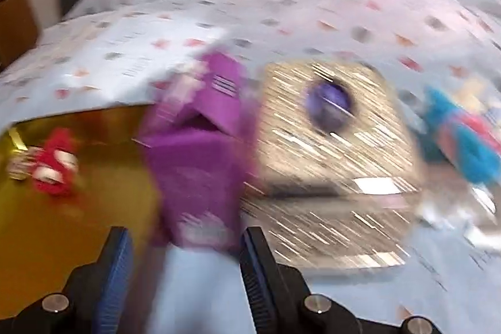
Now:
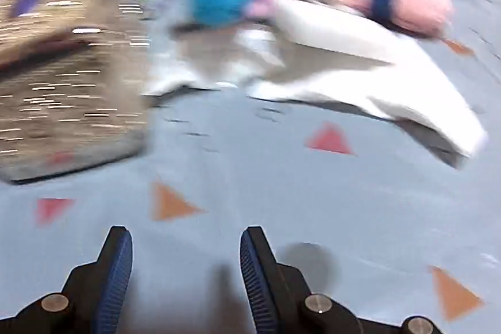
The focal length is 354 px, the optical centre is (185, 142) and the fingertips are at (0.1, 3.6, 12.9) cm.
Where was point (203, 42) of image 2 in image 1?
[444, 185]
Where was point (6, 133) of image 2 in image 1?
[295, 244]
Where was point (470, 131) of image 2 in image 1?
out of view
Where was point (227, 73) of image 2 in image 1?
[453, 215]
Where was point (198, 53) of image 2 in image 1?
[439, 194]
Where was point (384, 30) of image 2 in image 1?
out of view
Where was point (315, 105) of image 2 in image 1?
out of view
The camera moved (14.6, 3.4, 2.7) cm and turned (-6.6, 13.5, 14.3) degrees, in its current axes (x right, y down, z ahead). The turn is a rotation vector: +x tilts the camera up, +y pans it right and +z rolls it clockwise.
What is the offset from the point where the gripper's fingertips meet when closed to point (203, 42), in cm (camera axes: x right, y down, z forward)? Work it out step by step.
In image 1: (444, 185)
Lens distortion: too large to triangulate
Depth ≈ 25.9 cm
Right of the camera ≈ 1.4 cm
Down from the camera ≈ -7.5 cm
From the fingertips = (right, down, depth) - fingertips = (1.4, -7.5, 25.9) - (0.1, 3.6, 12.9) = (1.3, -11.1, 13.0) cm
Is that point where the fingertips would close? no
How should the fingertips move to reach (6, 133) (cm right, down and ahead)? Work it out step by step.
In image 1: (295, 244)
Lens distortion: too large to triangulate
Depth ≈ 20.9 cm
Right of the camera ≈ -11.6 cm
Down from the camera ≈ -0.6 cm
From the fingertips = (right, down, depth) - fingertips = (-11.6, -0.6, 20.9) - (0.1, 3.6, 12.9) = (-11.7, -4.2, 8.0) cm
Is that point where the fingertips would close? no
